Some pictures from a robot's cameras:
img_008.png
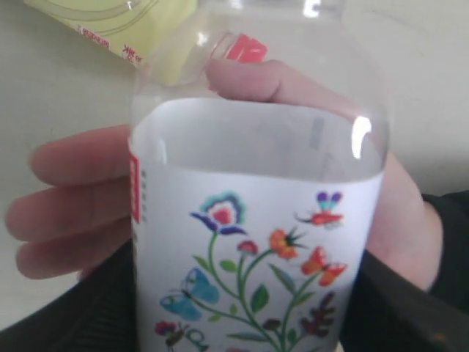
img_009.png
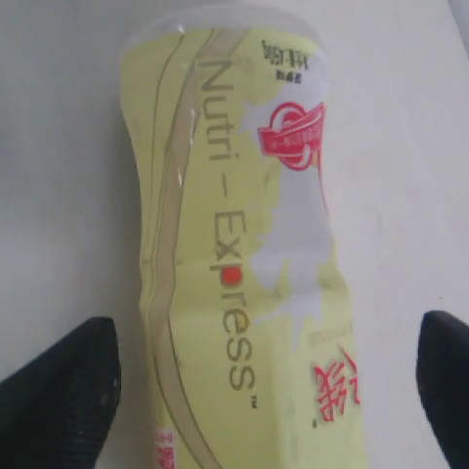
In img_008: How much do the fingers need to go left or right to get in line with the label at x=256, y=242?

right 0.3 cm

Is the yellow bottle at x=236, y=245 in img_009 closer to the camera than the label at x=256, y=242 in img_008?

no

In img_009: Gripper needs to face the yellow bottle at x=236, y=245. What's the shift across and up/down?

left 0.8 cm, then up 2.3 cm

